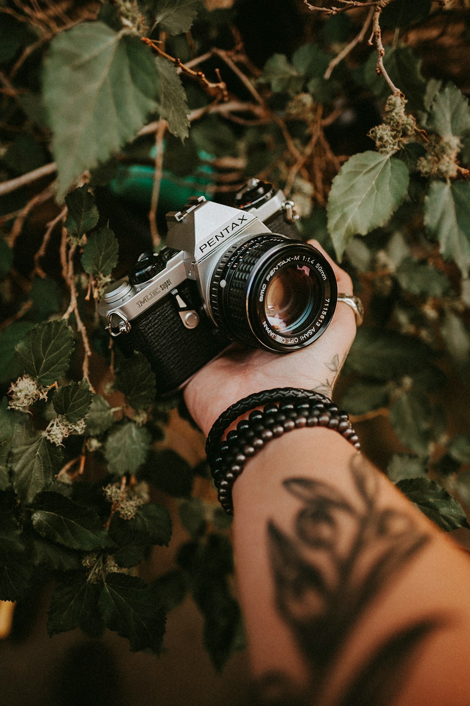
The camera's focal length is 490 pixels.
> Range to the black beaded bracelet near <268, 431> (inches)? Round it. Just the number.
8
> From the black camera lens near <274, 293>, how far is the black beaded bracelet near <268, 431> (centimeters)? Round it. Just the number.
8
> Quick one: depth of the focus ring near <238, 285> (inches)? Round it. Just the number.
9
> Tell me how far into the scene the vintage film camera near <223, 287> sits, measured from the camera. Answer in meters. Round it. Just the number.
0.25
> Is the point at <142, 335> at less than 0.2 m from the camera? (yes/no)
no
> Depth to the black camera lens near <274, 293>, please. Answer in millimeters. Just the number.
263
